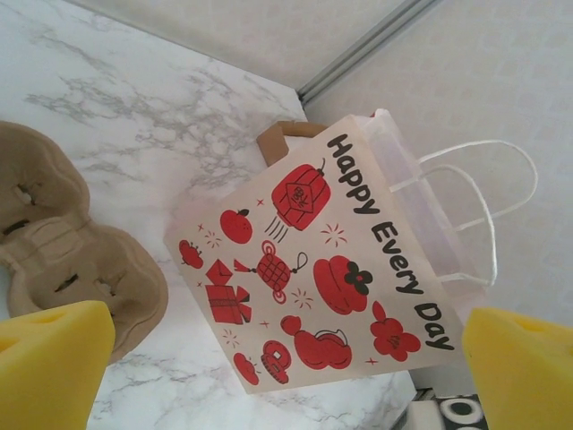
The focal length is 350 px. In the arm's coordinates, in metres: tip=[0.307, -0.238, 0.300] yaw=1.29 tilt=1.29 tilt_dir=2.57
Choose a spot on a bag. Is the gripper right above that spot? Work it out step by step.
Bag: at (343, 299)
Spot straight below the gripper: (17, 416)
Error right in the picture: about 0.173 m
Error up in the picture: about 0.093 m
Picture right, in the arm's axes = (cos(yaw), sin(yaw)) = (cos(1.29), sin(1.29)) = (0.277, 0.961)
Picture up, in the arm's axes = (-sin(yaw), cos(yaw)) = (-0.961, 0.277)
Move = error right * picture right + error up * picture up = 0.173 * (0.277, 0.961) + 0.093 * (-0.961, 0.277) = (-0.041, 0.192) m
Goal = tip + move = (0.307, -0.238) + (-0.041, 0.192) = (0.266, -0.046) m
Distance to move = sqrt((-0.041)^2 + 0.192^2) = 0.196 m
Lined up (within 0.02 m)? 0.196 >= 0.02, so no
